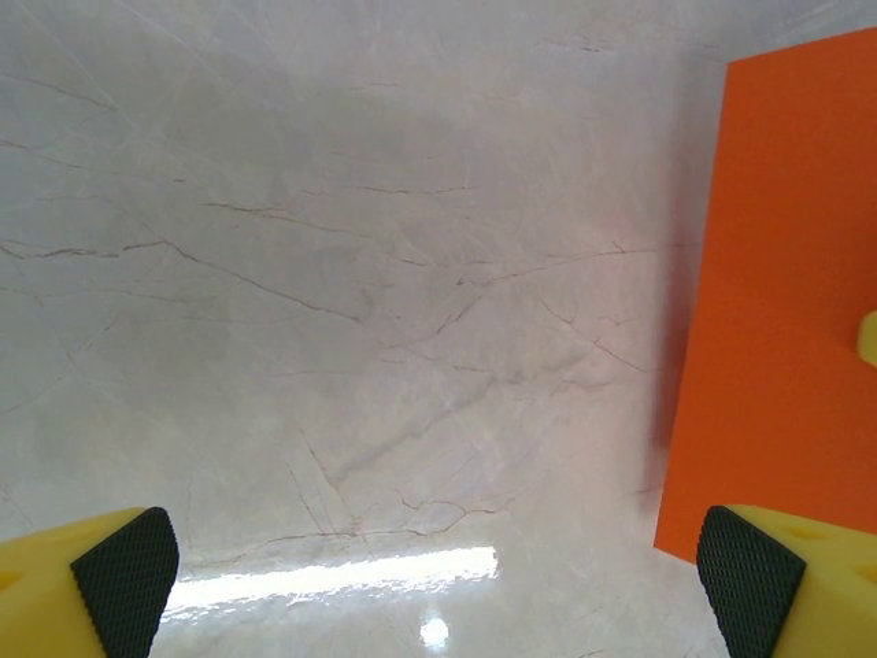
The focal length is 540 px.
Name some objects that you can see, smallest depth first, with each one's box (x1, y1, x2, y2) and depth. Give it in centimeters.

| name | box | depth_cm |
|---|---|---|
| yellow object | [858, 311, 877, 367] | 16.4 |
| orange box | [655, 29, 877, 562] | 18.6 |

